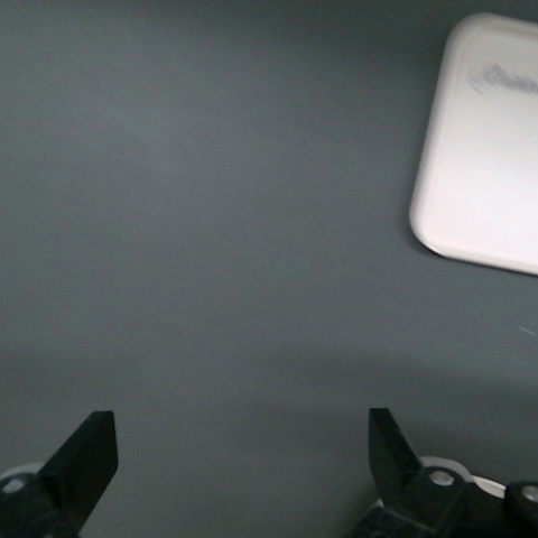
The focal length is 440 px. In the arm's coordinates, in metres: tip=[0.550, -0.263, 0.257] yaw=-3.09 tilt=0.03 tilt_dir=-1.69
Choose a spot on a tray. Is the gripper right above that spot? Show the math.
Tray: at (527, 146)
Going straight down, the gripper lands at: (260, 322)
Offset right in the picture ≈ 0.260 m
Offset up in the picture ≈ 0.164 m
Picture right, in the arm's axes = (cos(yaw), sin(yaw)) = (cos(-3.09), sin(-3.09)) = (-0.999, -0.052)
Picture up, in the arm's axes = (-sin(yaw), cos(yaw)) = (0.052, -0.999)
Move = offset right · picture right + offset up · picture up = 0.260 · (-0.999, -0.052) + 0.164 · (0.052, -0.999) = (-0.251, -0.177) m
New position = tip + move = (0.550, -0.263) + (-0.251, -0.177) = (0.299, -0.440) m
Distance to move = √((-0.251)² + (-0.177)²) = 0.307 m
Lined up (within 0.02 m)? 0.307 ≥ 0.02, so no
